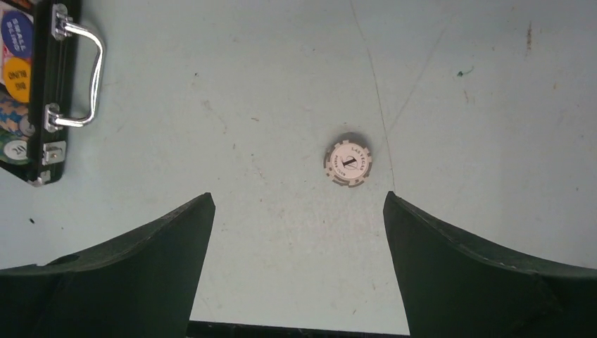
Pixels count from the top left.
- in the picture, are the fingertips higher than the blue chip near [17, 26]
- No
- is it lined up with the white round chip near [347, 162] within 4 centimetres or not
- No
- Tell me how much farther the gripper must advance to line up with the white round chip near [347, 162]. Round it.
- 10 centimetres
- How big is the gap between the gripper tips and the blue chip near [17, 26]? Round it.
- 38 centimetres
